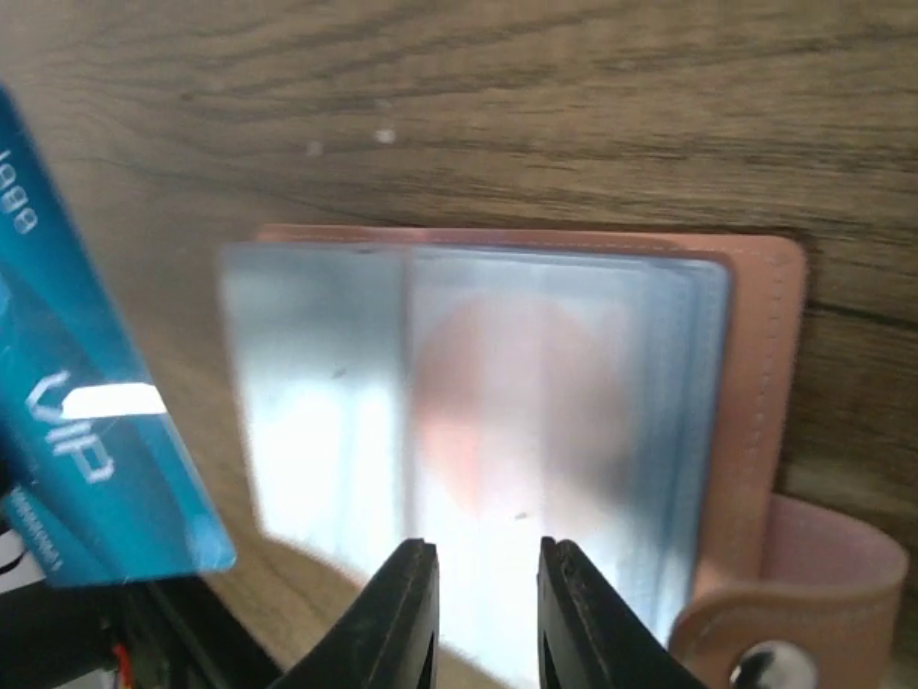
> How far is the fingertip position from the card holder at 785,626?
approximately 4.3 cm
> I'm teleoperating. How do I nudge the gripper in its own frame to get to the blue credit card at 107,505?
left: 7.1 cm, up: 0.2 cm and forward: 1.4 cm
